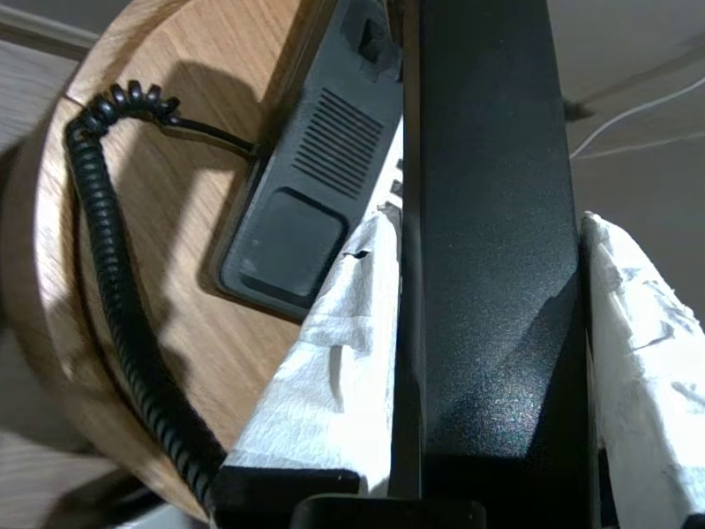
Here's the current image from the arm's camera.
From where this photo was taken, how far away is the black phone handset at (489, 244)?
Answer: 10.4cm
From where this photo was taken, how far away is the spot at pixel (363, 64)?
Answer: 36.3cm
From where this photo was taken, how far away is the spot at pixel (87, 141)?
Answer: 31.6cm
